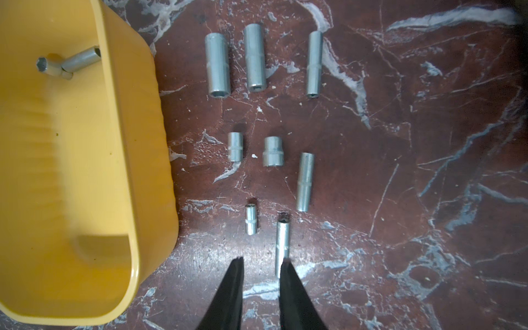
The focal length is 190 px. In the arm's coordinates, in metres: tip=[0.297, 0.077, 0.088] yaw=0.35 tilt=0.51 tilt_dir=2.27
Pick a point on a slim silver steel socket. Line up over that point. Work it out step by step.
Slim silver steel socket: at (235, 139)
Where the gripper would land: (275, 225)
Offset right in the image ≈ -0.035 m
Offset up in the image ≈ 0.071 m
Image right, in the arm's axes = (cos(yaw), sin(yaw)) = (cos(0.35), sin(0.35)) = (0.939, 0.343)
Image up, in the arm's axes = (-sin(yaw), cos(yaw)) = (-0.343, 0.939)
Move = offset right · image right + offset up · image up = -0.035 · (0.939, 0.343) + 0.071 · (-0.343, 0.939) = (-0.057, 0.055) m
Target = tip + move = (0.297, 0.077) + (-0.057, 0.055) = (0.240, 0.132) m
Distance to move = √((-0.057)² + 0.055²) = 0.079 m
Lined up to begin with (within 0.02 m)? 0.079 ≥ 0.02, so no
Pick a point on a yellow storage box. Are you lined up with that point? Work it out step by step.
Yellow storage box: at (88, 218)
Where the gripper would land: (275, 225)
Offset right in the image ≈ -0.214 m
Offset up in the image ≈ -0.008 m, ignoring height (the point only appears above the landing spot because of the viewpoint)
Image right, in the arm's axes = (cos(yaw), sin(yaw)) = (cos(0.35), sin(0.35)) = (0.939, 0.343)
Image up, in the arm's axes = (-sin(yaw), cos(yaw)) = (-0.343, 0.939)
Move = offset right · image right + offset up · image up = -0.214 · (0.939, 0.343) + (-0.008) · (-0.343, 0.939) = (-0.198, -0.081) m
Target = tip + move = (0.297, 0.077) + (-0.198, -0.081) = (0.099, -0.004) m
Distance to move = √((-0.198)² + (-0.081)²) = 0.214 m
Lined up (within 0.02 m)? 0.214 ≥ 0.02, so no
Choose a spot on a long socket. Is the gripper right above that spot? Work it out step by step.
Long socket: at (314, 68)
Where the gripper would land: (275, 225)
Offset right in the image ≈ 0.032 m
Offset up in the image ≈ 0.123 m
Image right, in the arm's axes = (cos(yaw), sin(yaw)) = (cos(0.35), sin(0.35)) = (0.939, 0.343)
Image up, in the arm's axes = (-sin(yaw), cos(yaw)) = (-0.343, 0.939)
Move = offset right · image right + offset up · image up = 0.032 · (0.939, 0.343) + 0.123 · (-0.343, 0.939) = (-0.012, 0.126) m
Target = tip + move = (0.297, 0.077) + (-0.012, 0.126) = (0.285, 0.203) m
Distance to move = √((-0.012)² + 0.126²) = 0.127 m
Lined up (within 0.02 m)? 0.127 ≥ 0.02, so no
